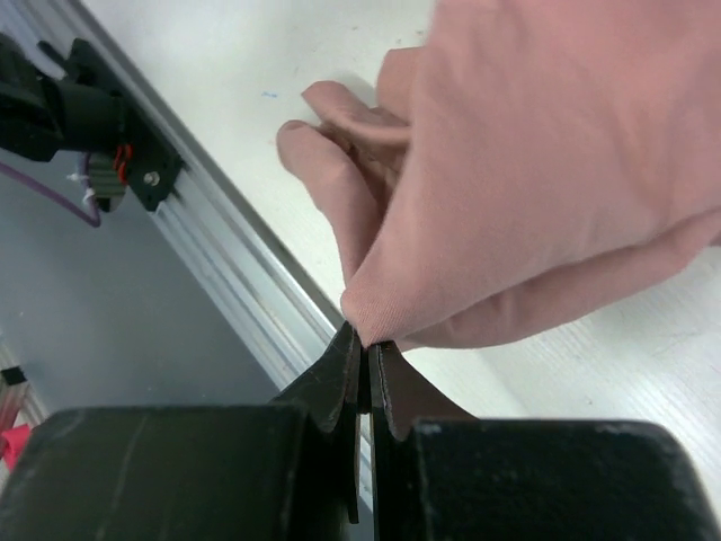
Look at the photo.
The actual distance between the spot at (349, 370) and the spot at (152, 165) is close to 404mm.
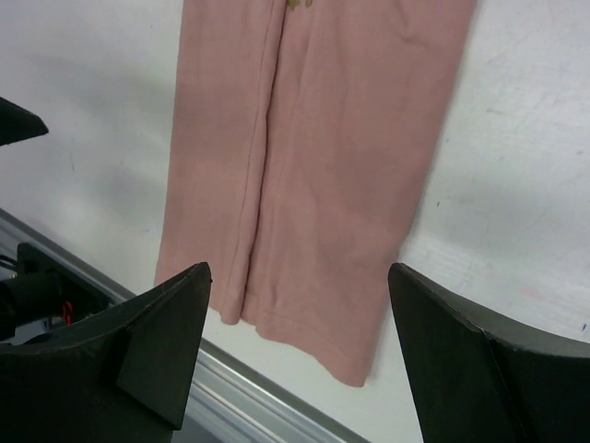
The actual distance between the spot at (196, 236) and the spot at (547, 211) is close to 288mm.
